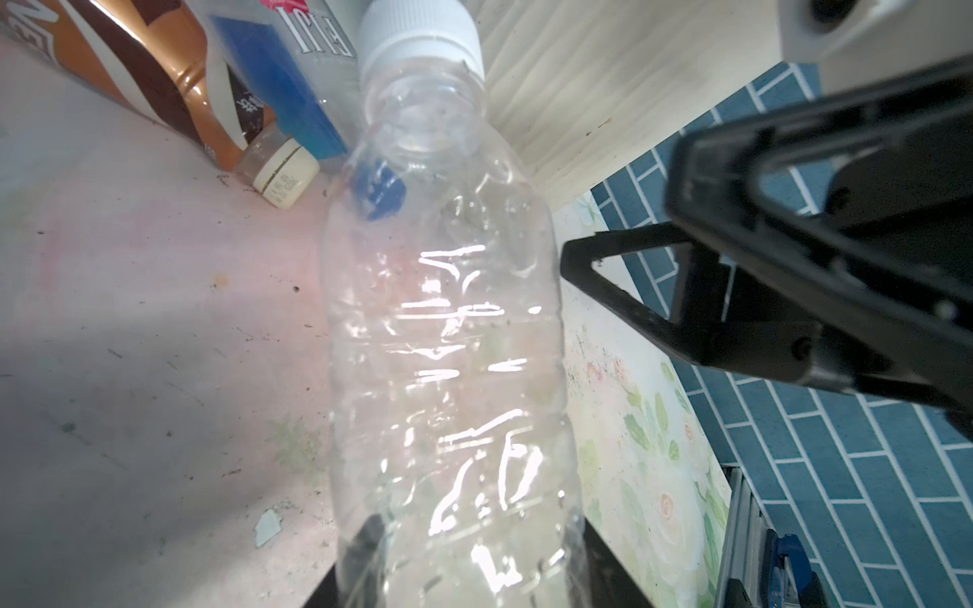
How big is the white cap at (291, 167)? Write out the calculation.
Physical span ≈ 3.2 cm
Endpoints: (267, 199), (306, 149)
Span in pixels = sqrt((306 - 267)^2 + (199 - 149)^2) = 63 px
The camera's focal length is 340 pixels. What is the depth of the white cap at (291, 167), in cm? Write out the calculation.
Depth = focal length * physical span / span in pixels = 340 * 3.2 / 63 = 17.3 cm
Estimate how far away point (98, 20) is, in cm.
12.5
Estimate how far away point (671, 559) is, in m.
0.344
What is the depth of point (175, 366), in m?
0.142
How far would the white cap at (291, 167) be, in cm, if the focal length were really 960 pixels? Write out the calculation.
Depth = focal length * physical span / span in pixels = 960 * 3.2 / 63 = 48.8 cm
